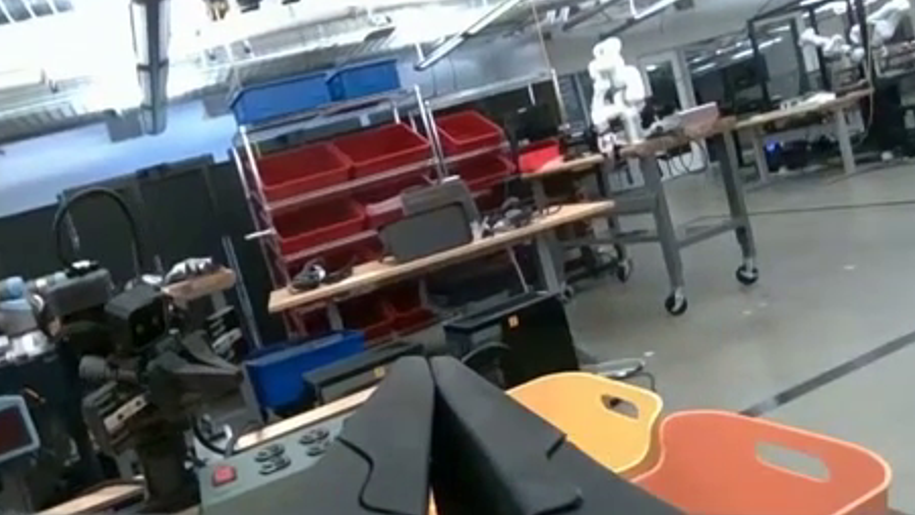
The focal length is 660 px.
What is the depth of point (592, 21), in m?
4.850
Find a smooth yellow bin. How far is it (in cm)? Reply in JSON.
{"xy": [570, 395], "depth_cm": 55.9}
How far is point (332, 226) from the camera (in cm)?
352.4
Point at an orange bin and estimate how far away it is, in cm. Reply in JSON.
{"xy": [718, 477], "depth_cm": 41.4}
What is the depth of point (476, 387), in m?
0.093
